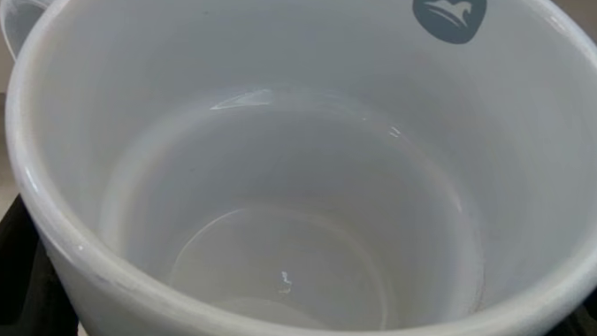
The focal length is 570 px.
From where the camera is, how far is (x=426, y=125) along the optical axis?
0.13 m

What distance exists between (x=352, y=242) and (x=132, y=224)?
0.06 metres

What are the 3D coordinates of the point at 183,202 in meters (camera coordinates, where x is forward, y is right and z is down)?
(0.135, -0.027, 0.008)

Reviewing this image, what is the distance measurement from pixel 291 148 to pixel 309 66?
0.068 feet

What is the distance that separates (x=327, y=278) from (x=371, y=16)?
0.200 feet

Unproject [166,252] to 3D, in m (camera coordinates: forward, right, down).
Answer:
(0.132, -0.031, 0.020)

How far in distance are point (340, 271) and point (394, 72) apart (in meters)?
0.05

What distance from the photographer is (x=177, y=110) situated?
0.420 ft

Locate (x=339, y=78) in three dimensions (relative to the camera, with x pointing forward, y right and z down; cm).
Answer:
(13.5, 0.9, -2.1)

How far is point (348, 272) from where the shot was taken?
0.14 meters

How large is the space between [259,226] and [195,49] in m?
0.05

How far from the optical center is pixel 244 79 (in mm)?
134

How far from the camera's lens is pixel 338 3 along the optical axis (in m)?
0.12

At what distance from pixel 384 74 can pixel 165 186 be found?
0.180ft

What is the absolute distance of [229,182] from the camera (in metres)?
0.14

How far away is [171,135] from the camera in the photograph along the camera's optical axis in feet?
0.42

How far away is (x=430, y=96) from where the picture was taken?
0.419ft

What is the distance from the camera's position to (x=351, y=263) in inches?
5.64
